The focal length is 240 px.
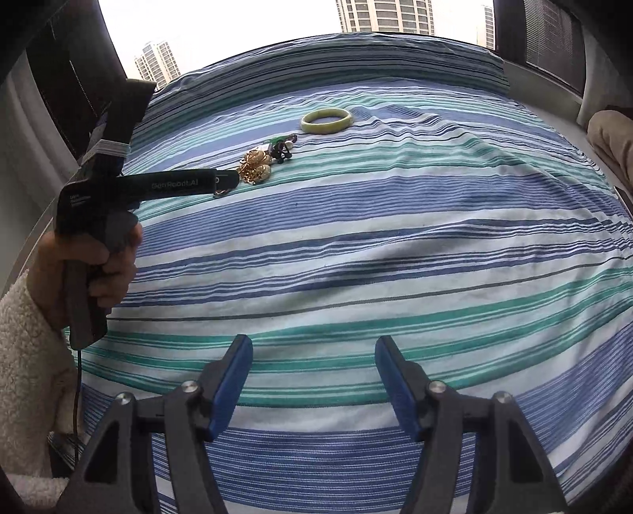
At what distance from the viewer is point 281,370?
0.419 feet

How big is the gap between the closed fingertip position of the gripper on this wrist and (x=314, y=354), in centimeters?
1.0

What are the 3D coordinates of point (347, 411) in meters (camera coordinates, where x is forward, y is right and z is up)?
(0.109, 0.016, -0.071)

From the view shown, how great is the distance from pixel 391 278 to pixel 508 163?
8.30 inches

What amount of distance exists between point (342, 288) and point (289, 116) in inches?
13.02

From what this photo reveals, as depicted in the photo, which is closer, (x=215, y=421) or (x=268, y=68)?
(x=215, y=421)

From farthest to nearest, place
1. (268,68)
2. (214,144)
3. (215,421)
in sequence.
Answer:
(268,68) > (214,144) > (215,421)

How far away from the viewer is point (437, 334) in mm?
122

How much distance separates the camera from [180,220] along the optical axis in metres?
0.227

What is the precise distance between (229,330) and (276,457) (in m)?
0.085

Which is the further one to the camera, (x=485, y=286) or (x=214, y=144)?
(x=214, y=144)

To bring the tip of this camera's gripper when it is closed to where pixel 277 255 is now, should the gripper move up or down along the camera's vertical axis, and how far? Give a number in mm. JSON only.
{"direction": "up", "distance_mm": 49}

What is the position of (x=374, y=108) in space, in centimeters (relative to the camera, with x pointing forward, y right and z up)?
(30.8, 9.2, 25.4)

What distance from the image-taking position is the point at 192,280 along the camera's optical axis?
0.176 metres

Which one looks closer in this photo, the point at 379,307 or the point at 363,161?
the point at 379,307

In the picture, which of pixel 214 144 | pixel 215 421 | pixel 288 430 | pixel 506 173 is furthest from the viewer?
pixel 214 144

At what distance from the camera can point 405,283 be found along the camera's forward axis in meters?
0.143

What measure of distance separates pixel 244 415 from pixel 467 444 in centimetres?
12.3

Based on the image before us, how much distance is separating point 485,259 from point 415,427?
132 millimetres

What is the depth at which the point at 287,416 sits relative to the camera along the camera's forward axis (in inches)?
4.41

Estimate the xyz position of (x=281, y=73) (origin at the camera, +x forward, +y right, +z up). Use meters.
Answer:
(0.416, -0.078, 0.455)

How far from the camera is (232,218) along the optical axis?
0.682 feet

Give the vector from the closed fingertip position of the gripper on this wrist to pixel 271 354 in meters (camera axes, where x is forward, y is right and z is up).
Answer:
(0.004, -0.026, -0.011)

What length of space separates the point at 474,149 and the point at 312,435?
0.308m

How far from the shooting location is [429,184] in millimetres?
189

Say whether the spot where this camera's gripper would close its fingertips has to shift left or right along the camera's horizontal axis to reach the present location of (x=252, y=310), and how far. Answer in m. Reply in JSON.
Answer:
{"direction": "left", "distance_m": 0.041}

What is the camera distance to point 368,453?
0.094m
